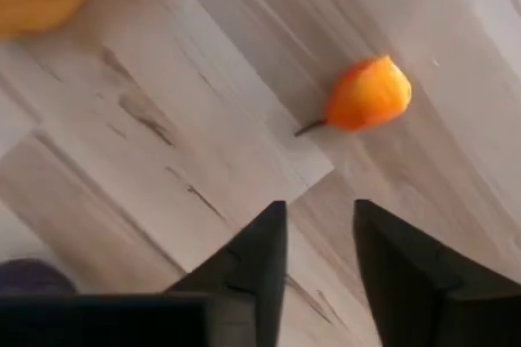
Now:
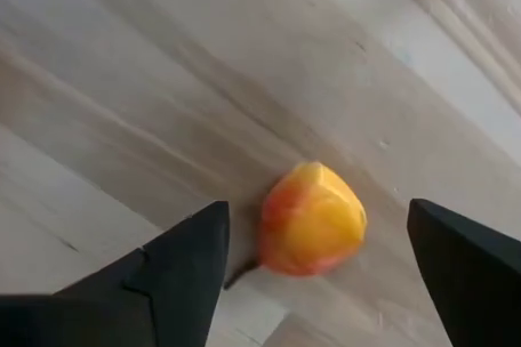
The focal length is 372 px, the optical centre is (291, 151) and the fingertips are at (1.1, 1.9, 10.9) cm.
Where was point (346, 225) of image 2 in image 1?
[396, 94]
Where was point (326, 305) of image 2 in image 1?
[362, 171]
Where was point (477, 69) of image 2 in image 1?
out of view
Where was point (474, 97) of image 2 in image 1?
[515, 44]
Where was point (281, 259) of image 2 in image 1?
[342, 114]
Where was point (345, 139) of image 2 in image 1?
[408, 51]
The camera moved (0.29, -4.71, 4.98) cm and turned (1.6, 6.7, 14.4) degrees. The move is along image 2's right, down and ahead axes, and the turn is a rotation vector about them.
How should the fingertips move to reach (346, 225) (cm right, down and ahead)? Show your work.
Same point in image 1: (396, 94)
Lens distortion: small
Without the rotation = (396, 94) rotated by (-1.6, -6.7, -14.4) degrees = (335, 87)
Shift in y = 87 − 225 = -138 px
Pixels from centre = 87 − 151 = -64 px
Depth = (focal length × move down − pixels from centre × move ahead) / shift = (372 × (-4.71) − (-64) × 4.98) / (-138) = (-1752.12 − (-318.72)) / (-138) = -1433.4 / (-138) = 10.4 cm
Right of the camera = (x − centre x) × depth / focal length = (346 − 291) × 10.4 / 372 = 1.5 cm
Down from the camera = (y − centre y) × depth / focal length = (225 − 151) × 10.4 / 372 = 2.1 cm
Offset = (right, down, depth) − fingertips = (1.5, 2.1, 10.4) − (1.1, 1.9, 10.9) = (0.4, 0.2, -0.5) cm
Would closing now pinch that exact spot? yes
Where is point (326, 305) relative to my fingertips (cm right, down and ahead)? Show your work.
Same point in image 1: (362, 171)
Lens distortion: small
Without the rotation = (362, 171) rotated by (-1.6, -6.7, -14.4) degrees = (322, 168)
Shift in y = 168 − 305 = -137 px
Pixels from centre = 168 − 151 = 17 px
Depth = (focal length × move down − pixels from centre × move ahead) / shift = (372 × (-4.71) − 17 × 4.98) / (-137) = (-1752.12 − 84.66) / (-137) = -1836.78 / (-137) = 13.4 cm
Right of the camera = (x − centre x) × depth / focal length = (326 − 291) × 13.4 / 372 = 1.3 cm
Down from the camera = (y − centre y) × depth / focal length = (305 − 151) × 13.4 / 372 = 5.5 cm
Offset = (right, down, depth) − fingertips = (1.3, 5.5, 13.4) − (1.1, 1.9, 10.9) = (0.2, 3.6, 2.5) cm
Would closing now pinch that exact spot? no
